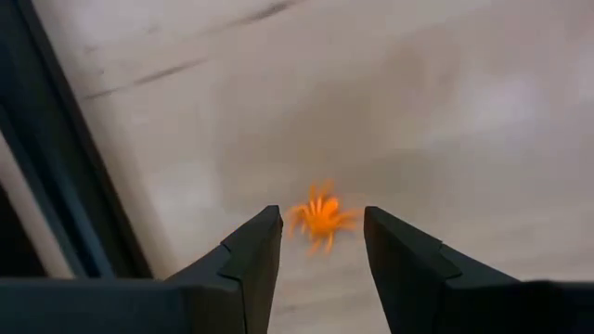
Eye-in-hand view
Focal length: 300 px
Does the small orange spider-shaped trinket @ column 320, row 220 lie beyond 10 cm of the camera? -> yes
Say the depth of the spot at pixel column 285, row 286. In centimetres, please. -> Roughly 14.2 cm.
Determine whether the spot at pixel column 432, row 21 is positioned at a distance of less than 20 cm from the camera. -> yes
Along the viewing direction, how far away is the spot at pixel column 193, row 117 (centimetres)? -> Its depth is about 12.7 cm.
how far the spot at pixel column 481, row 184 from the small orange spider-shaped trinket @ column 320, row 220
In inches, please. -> Looks like 2.7 in.
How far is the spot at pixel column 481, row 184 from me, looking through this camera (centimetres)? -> Somewhere near 12.6 cm.
